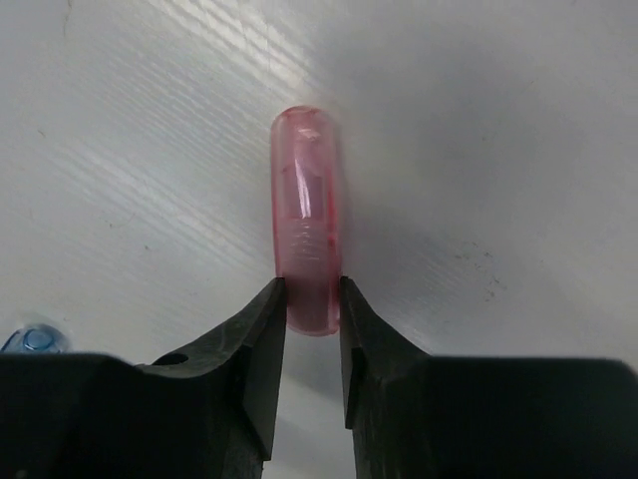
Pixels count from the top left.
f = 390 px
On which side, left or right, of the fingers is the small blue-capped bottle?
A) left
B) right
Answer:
A) left
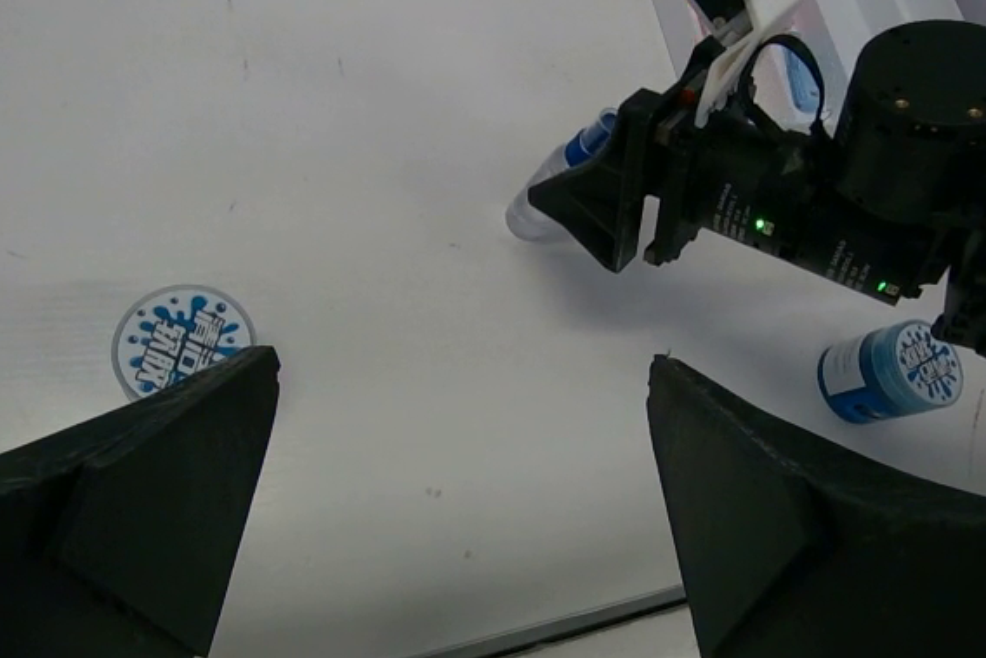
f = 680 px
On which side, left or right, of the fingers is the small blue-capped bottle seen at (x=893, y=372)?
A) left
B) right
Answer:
B) right
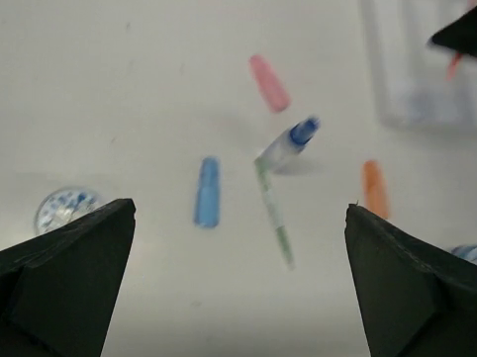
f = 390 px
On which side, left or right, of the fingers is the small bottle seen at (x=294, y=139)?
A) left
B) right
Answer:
B) right
